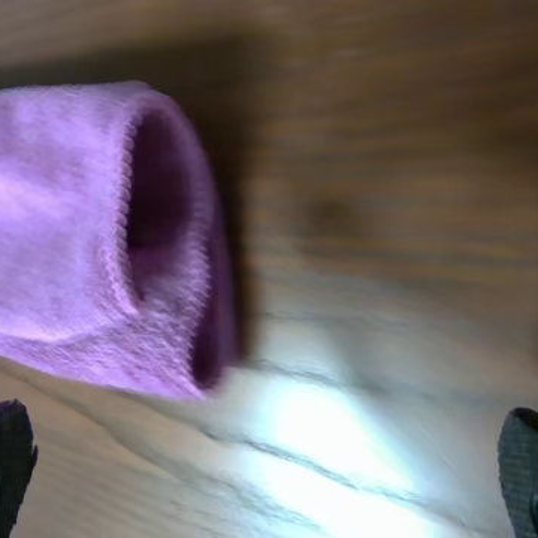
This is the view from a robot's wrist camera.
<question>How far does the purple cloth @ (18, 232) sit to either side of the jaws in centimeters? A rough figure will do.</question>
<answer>left: 8 cm</answer>
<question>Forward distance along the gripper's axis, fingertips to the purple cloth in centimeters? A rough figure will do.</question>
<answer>~7 cm</answer>
